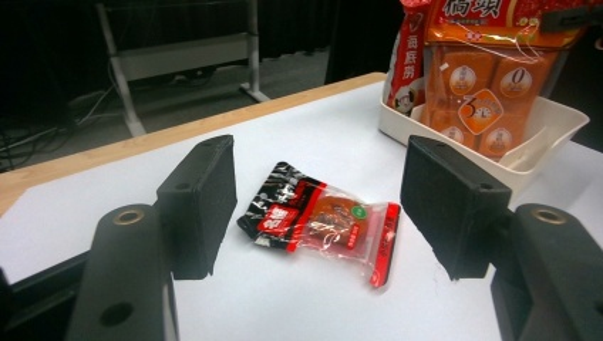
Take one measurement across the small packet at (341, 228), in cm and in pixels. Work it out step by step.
Real size ≈ 15.5 cm
Endpoints: (255, 197), (392, 247)
Size in the image = √((392 - 255)² + (247 - 197)²) = 146 px
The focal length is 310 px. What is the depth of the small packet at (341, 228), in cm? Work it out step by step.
Depth = focal length · real size / size in the image = 310 · 15.5 / 146 = 32.9 cm
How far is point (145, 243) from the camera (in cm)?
6.3
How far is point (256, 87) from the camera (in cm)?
199.0
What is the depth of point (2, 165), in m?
1.34
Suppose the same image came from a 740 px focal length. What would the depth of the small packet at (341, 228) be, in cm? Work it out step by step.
Depth = focal length · real size / size in the image = 740 · 15.5 / 146 = 78.6 cm
